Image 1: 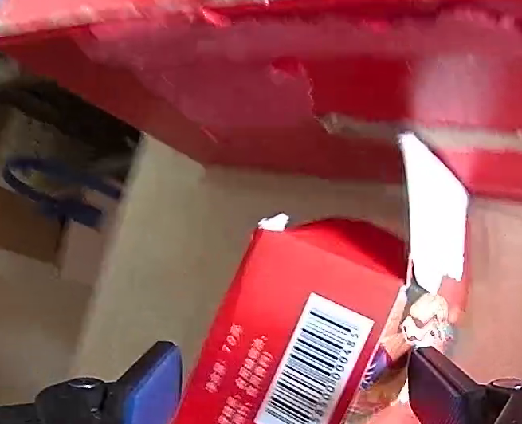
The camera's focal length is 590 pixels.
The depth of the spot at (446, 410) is 99mm.
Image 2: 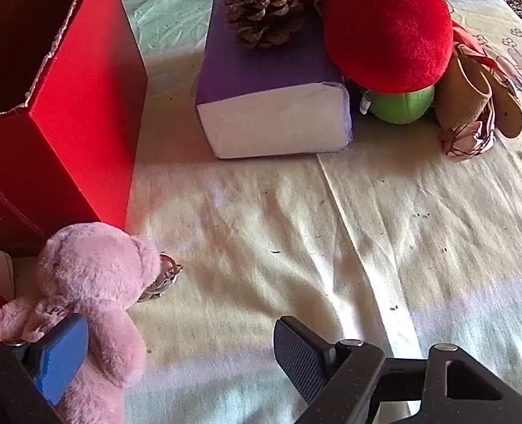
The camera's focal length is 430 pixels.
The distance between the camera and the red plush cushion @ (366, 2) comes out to 221mm.
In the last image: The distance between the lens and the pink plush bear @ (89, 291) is 205mm.
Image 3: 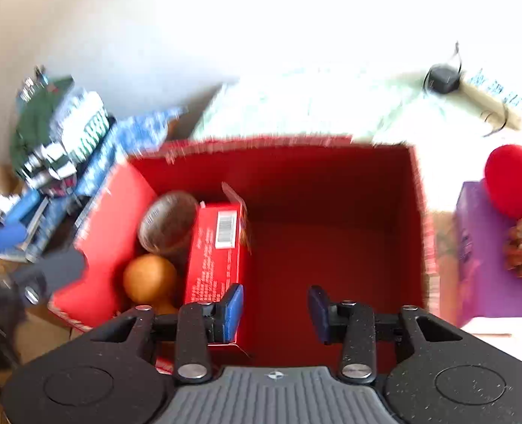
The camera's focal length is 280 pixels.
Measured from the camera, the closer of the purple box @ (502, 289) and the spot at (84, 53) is the purple box @ (502, 289).
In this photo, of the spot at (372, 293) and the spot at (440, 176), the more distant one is the spot at (440, 176).
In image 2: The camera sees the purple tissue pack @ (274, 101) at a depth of 254mm.
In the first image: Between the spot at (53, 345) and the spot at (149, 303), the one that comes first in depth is the spot at (149, 303).
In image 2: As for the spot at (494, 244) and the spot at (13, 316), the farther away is the spot at (494, 244).
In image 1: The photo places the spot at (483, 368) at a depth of 184mm.
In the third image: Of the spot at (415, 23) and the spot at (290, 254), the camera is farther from the spot at (415, 23).
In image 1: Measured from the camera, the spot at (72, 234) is 992mm away.
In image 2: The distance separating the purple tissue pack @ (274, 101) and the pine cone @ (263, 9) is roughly 57mm.
